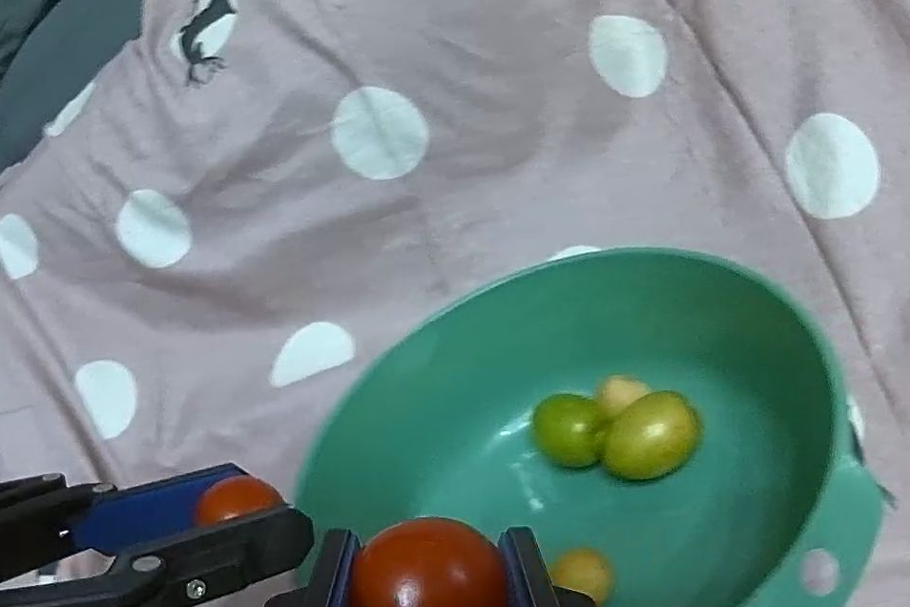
[request] Where, left or right, would the yellow-green fruit @ (657, 433) be in a top-bottom flipped copy of the picture?
[reply] Right.
[request] Reading the photo right to left like a line of Arabic text, do you come to the yellow-green fruit @ (657, 433) before or after the photo's centre?
[reply] Before.
